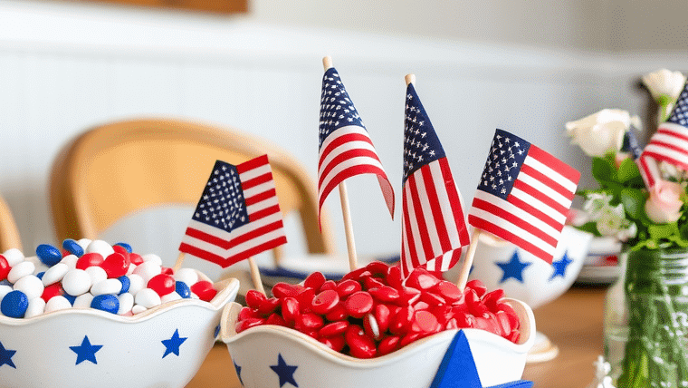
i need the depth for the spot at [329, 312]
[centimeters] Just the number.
100

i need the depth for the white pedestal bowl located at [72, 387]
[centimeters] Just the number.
106

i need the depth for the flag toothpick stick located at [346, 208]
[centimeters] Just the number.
109

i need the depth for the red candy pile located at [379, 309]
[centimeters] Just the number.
98

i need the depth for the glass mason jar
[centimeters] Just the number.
134

